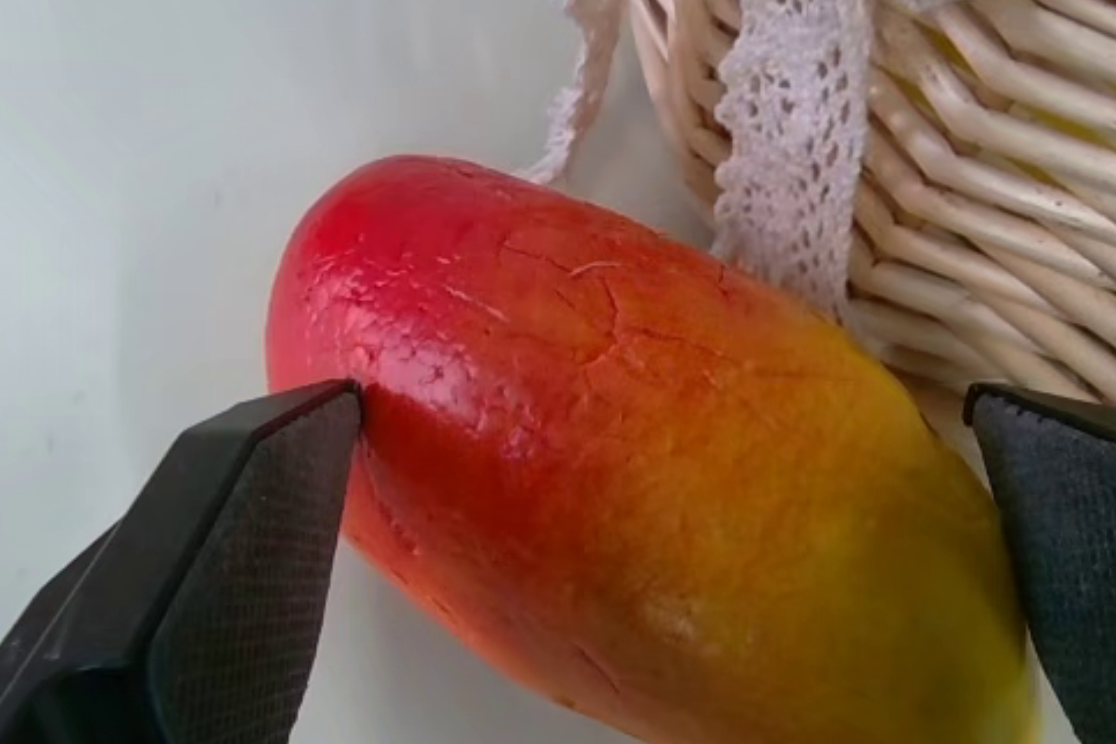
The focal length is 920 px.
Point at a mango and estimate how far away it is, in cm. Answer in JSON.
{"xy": [645, 601], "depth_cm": 8.3}
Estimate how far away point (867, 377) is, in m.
0.10
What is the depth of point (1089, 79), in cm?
9.1
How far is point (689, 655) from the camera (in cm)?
8.2
